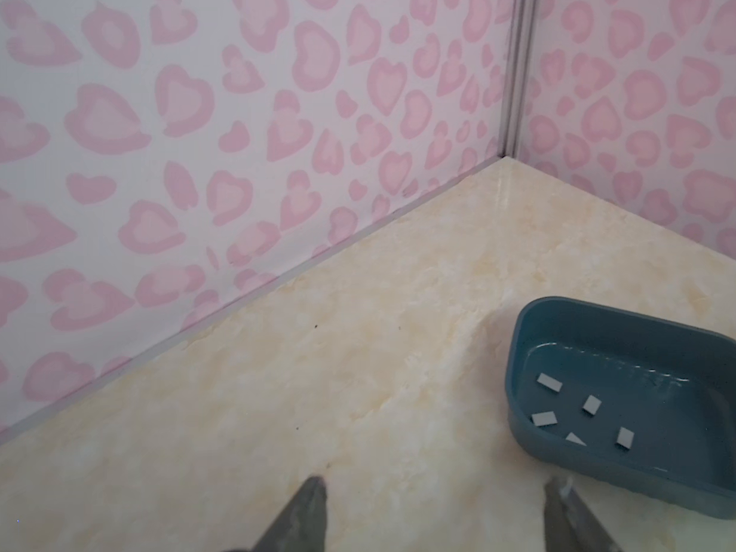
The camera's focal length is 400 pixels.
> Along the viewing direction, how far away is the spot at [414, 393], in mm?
approx. 438 millimeters
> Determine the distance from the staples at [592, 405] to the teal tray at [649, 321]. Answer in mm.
approx. 103 millimeters
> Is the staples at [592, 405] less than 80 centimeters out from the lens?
yes
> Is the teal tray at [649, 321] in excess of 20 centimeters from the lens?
yes
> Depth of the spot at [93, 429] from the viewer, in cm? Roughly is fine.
approx. 46 centimeters
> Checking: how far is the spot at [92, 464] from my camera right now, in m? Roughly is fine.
approx. 0.44 meters
